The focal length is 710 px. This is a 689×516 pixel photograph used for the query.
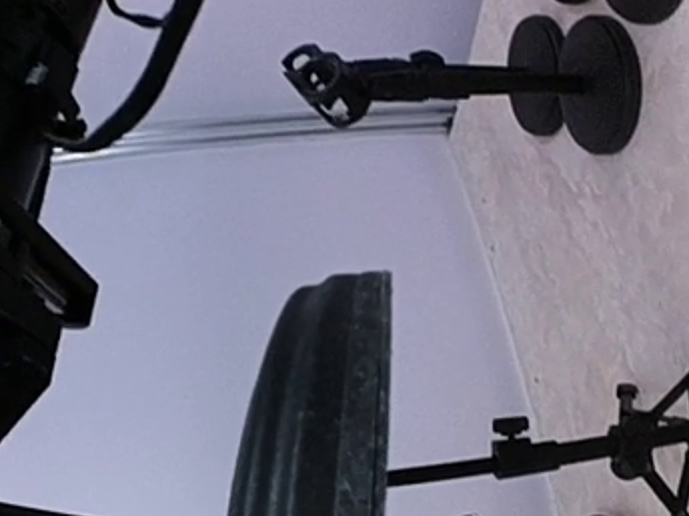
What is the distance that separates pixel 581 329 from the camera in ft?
2.01

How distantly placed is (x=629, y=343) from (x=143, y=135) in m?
0.70

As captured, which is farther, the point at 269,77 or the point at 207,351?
the point at 269,77

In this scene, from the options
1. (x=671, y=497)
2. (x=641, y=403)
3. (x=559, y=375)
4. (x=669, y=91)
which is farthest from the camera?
(x=559, y=375)

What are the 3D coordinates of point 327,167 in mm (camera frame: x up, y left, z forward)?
(124, 22, 964)

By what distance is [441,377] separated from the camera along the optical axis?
31.18 inches

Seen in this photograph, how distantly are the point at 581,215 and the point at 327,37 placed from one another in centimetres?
44.0

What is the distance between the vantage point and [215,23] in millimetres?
839

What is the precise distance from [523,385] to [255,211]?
0.40 m

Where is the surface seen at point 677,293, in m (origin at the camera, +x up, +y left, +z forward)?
(-0.021, -0.236, 0.463)

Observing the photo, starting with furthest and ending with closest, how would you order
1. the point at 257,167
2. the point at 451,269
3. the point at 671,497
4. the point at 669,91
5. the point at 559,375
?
the point at 257,167 > the point at 451,269 > the point at 559,375 > the point at 669,91 > the point at 671,497

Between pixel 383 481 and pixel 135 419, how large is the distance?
28.42 inches

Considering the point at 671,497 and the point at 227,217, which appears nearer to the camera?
the point at 671,497

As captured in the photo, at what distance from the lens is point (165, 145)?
96.3 cm

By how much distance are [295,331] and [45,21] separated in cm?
13.8

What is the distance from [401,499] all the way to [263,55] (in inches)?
22.61

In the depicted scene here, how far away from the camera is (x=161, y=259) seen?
862 mm

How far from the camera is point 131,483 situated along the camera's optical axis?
2.290 ft

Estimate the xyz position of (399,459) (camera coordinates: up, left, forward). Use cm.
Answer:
(-21.3, -6.1, 73.3)

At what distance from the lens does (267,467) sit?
0.07 metres

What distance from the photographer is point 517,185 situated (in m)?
0.74

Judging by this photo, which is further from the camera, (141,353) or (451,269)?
(451,269)

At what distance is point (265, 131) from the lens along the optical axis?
979mm
